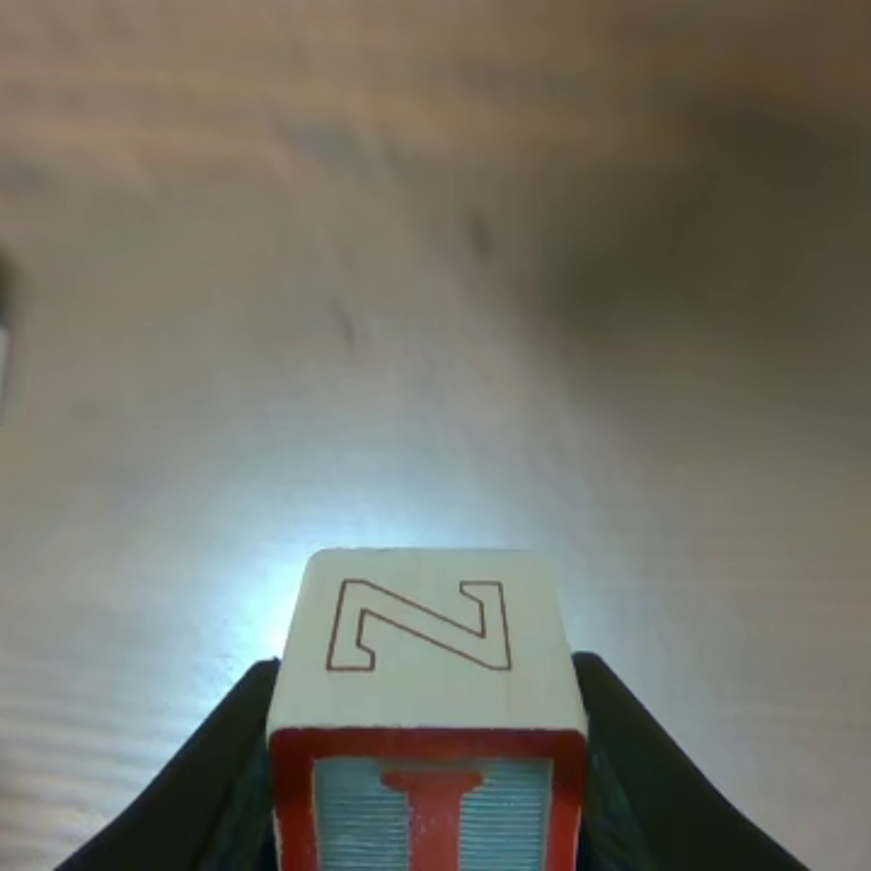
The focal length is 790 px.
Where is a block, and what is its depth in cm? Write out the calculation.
Pixel: (429, 722)
Endpoints: (272, 710), (581, 710)
Apparent size = 581 − 272 = 309 px
True size ≈ 3.0 cm
Distance from the camera = focal length × true size ÷ apparent size = 790 × 3.0 ÷ 309 = 7.7 cm
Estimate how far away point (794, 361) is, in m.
0.169
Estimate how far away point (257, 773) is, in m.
0.072
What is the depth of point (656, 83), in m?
0.168
